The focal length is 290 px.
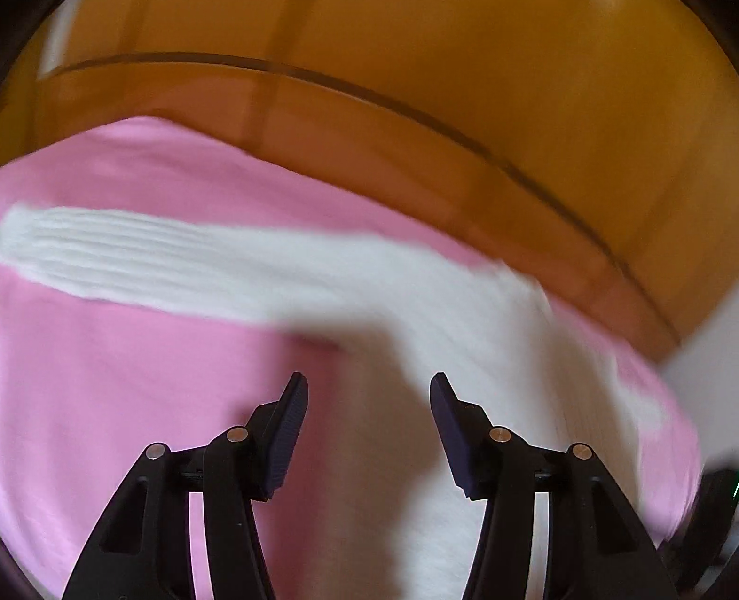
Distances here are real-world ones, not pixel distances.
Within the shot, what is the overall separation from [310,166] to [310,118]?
8.6cm

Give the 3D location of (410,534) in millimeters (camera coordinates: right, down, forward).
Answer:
(26, 150, 141)

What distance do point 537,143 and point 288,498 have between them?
0.547 metres

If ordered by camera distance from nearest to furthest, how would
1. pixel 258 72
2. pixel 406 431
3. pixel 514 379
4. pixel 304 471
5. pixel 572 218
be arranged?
pixel 304 471
pixel 406 431
pixel 514 379
pixel 258 72
pixel 572 218

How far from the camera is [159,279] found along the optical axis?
189 mm

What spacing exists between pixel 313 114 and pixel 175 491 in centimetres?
47.7

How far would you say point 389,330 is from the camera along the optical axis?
0.829ft

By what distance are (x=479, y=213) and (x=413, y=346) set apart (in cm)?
33.8

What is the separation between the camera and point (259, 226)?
294 millimetres

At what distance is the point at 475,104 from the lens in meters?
0.349

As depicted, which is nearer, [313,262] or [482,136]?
[313,262]

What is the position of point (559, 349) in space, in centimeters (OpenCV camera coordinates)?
(26.7, 6.7, 34.4)

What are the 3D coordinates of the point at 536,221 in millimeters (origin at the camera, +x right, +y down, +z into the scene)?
(312, -149, 471)

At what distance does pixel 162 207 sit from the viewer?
244 millimetres

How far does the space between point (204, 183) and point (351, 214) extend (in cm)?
20.8

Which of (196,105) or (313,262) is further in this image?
(196,105)

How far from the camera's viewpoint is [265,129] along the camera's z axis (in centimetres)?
40.1

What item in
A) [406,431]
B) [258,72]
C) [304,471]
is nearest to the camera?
[304,471]

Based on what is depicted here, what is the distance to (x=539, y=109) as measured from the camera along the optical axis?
0.330 meters

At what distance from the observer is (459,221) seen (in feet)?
1.619

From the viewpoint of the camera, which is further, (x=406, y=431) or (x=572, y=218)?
(x=572, y=218)

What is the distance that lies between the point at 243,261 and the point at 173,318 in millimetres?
82

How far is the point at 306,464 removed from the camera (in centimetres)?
15.5
